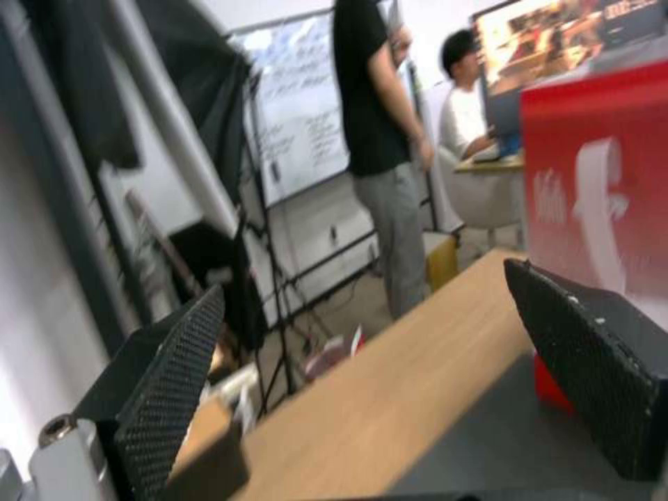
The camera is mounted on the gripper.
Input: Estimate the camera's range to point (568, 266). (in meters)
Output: ~0.379 meters
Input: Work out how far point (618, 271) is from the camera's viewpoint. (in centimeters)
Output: ~32.1 centimeters
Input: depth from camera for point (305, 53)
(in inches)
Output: ~94.8 inches
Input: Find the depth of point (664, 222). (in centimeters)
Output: ~28.1 centimeters
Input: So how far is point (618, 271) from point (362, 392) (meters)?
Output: ~0.349 meters
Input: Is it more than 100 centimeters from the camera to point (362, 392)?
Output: Nope
